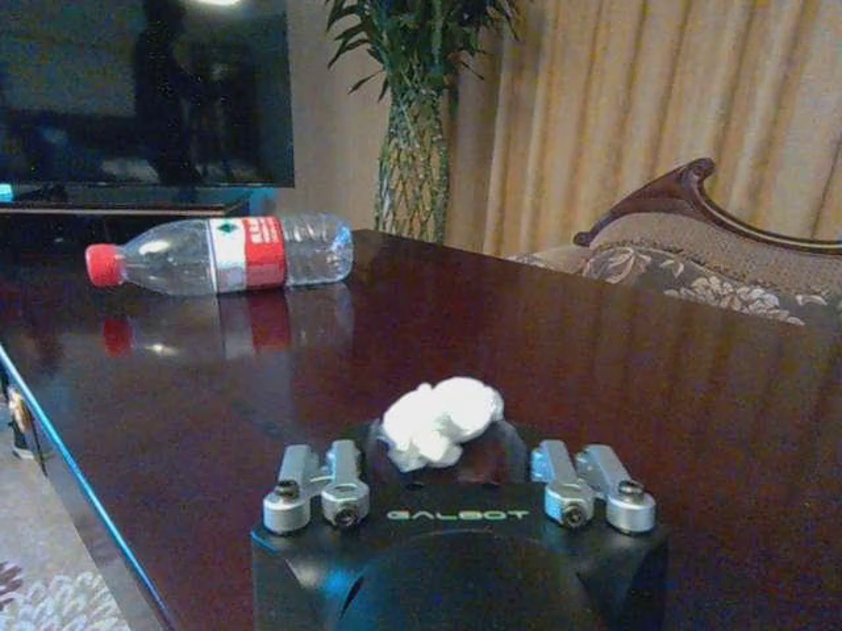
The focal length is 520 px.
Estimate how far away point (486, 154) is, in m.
2.547
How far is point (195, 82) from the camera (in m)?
2.089
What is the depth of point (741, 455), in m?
0.234
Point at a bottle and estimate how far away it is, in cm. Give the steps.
Position in the image: (191, 257)
Edges: (87, 262), (351, 249)
Size in pixels = sqrt((351 - 87)^2 + (262 - 249)^2) = 264 px
Physical size ≈ 20.3 cm
Distance = focal length * physical size / size in pixels = 520 * 20.3 / 264 = 40.0 cm
